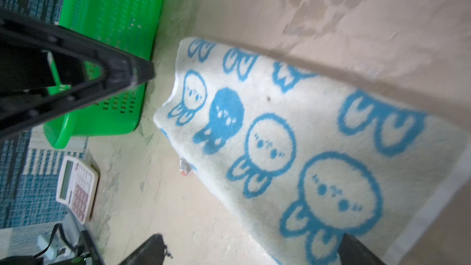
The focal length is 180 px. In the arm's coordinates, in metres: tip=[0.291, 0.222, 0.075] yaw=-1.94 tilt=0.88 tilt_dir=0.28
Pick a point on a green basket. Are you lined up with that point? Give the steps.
Green basket: at (111, 12)
Spot straight below the gripper: (287, 228)
Offset right in the image ~ -0.229 m
Offset up in the image ~ 0.253 m
Image right, in the arm's axes = (cos(yaw), sin(yaw)) = (cos(-1.94), sin(-1.94)) = (-0.361, -0.933)
Image up, in the arm's axes = (-sin(yaw), cos(yaw)) = (0.933, -0.361)
Move = offset right * image right + offset up * image up = -0.229 * (-0.361, -0.933) + 0.253 * (0.933, -0.361) = (0.319, 0.122) m
New position = tip + move = (0.291, 0.222) + (0.319, 0.122) = (0.610, 0.344) m
Distance to move = sqrt(0.319**2 + 0.122**2) = 0.342 m
Lined up (within 0.02 m)? 0.342 >= 0.02, so no
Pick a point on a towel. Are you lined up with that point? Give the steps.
Towel: at (319, 159)
Spot straight below the gripper: (287, 228)
Offset right in the image ~ 0.023 m
Offset up in the image ~ 0.045 m
Image right, in the arm's axes = (cos(yaw), sin(yaw)) = (cos(-1.94), sin(-1.94)) = (-0.361, -0.933)
Image up, in the arm's axes = (-sin(yaw), cos(yaw)) = (0.933, -0.361)
Move = offset right * image right + offset up * image up = 0.023 * (-0.361, -0.933) + 0.045 * (0.933, -0.361) = (0.034, -0.038) m
New position = tip + move = (0.291, 0.222) + (0.034, -0.038) = (0.325, 0.184) m
Distance to move = sqrt(0.034**2 + (-0.038)**2) = 0.051 m
Lined up (within 0.02 m)? 0.051 >= 0.02, so no
